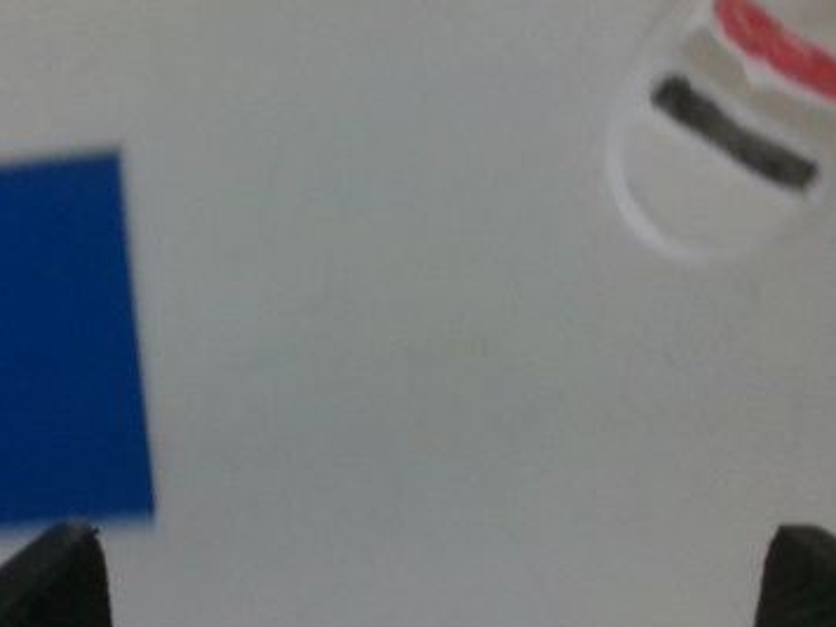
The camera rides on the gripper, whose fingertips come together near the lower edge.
**Question:** How should the jaws travel relative to themselves to get to the shoe at <783, 57>?
**Answer:** Right by 8.1cm, then up by 4.9cm, then forward by 13.2cm.

